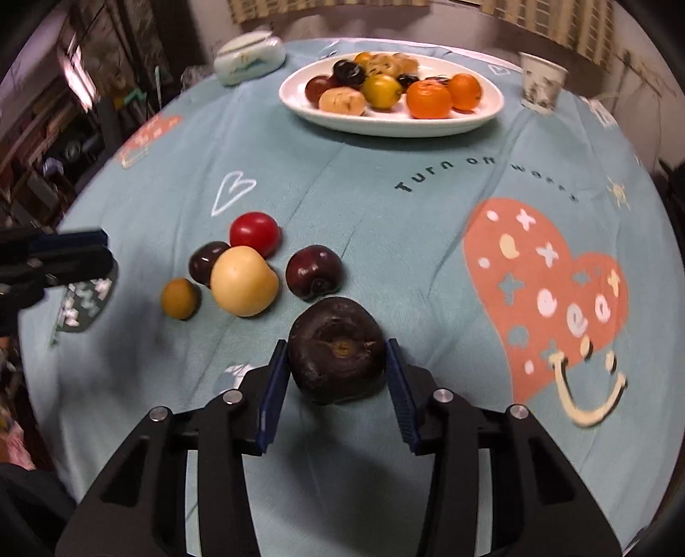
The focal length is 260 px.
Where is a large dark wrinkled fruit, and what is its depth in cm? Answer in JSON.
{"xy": [336, 347], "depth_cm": 10.8}
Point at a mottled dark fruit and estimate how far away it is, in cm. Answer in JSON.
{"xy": [201, 264], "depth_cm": 14.7}
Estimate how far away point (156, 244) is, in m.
0.189
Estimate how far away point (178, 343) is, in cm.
14.6
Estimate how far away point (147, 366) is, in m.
0.140
